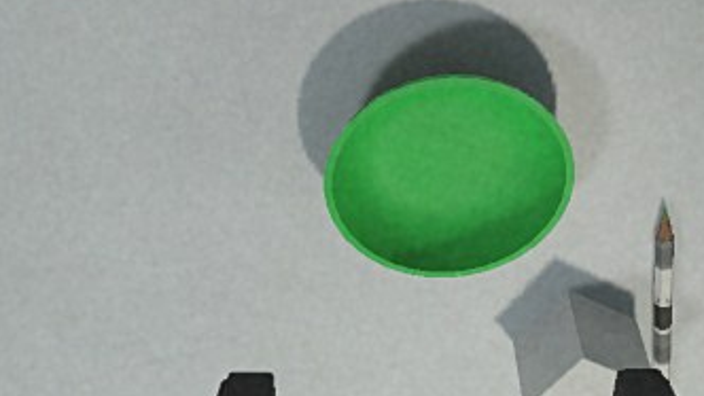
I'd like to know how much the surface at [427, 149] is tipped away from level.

0 deg

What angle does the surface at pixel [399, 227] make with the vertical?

47 deg

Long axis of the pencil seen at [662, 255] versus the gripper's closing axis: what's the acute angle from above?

78 deg

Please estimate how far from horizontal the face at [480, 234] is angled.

46 deg

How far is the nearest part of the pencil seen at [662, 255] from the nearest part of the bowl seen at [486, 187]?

5.1 cm

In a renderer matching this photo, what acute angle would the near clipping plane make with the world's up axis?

51 deg

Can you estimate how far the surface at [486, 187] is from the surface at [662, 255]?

8.3 cm

